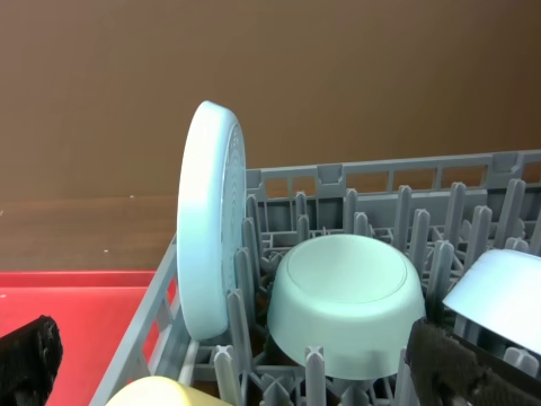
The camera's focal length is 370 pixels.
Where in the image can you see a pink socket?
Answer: not in the image
Find a flat red serving tray and give the pixel.
Answer: column 24, row 299
Where in the image can you see the plate?
Answer: column 210, row 226
depth of point column 496, row 47
(in inches)
Answer: 20.8
